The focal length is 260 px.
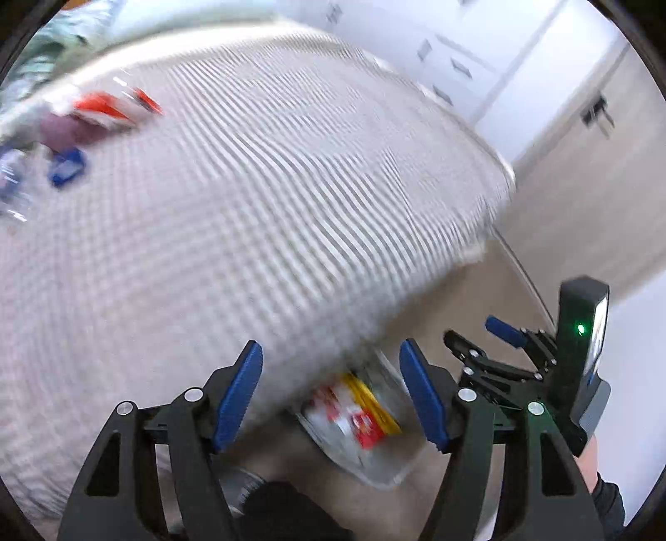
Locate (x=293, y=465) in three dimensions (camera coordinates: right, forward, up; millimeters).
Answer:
(-84, 464, -417)

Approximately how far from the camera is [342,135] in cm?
25.9

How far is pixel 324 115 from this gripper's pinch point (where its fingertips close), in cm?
28.4

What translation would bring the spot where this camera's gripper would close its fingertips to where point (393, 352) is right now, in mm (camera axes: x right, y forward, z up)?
(171, 537, -161)

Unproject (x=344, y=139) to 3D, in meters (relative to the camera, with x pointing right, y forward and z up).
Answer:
(0.016, 0.254, 0.155)

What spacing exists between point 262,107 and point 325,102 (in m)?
0.107

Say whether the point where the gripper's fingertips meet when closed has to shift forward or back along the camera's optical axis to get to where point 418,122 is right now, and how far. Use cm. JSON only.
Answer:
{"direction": "forward", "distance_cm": 25.8}

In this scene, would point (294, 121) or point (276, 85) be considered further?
point (276, 85)

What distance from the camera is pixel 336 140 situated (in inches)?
9.69

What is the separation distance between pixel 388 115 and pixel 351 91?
86 millimetres

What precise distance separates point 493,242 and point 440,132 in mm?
953

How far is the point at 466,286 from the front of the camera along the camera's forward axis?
2.928 feet

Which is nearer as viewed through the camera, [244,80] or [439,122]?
[244,80]

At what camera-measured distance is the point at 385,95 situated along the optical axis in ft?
1.387

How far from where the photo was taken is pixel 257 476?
1.348ft

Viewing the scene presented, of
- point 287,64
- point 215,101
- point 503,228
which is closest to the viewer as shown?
point 215,101

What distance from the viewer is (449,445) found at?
0.059m

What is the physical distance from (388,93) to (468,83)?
84.8cm

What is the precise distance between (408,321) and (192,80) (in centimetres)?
76.9

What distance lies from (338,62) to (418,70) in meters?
0.841

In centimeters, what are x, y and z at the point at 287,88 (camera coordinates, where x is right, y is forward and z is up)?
(-6.3, 29.9, 28.3)

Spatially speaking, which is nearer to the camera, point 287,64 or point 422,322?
point 287,64

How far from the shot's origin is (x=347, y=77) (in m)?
0.421

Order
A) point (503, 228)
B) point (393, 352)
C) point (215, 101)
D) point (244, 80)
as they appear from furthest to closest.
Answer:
point (503, 228) > point (393, 352) > point (244, 80) > point (215, 101)

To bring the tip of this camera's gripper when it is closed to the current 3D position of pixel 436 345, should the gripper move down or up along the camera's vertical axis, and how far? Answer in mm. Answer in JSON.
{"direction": "down", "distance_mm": 163}

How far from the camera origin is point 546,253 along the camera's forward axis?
926mm

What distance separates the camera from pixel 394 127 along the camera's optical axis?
0.330 m
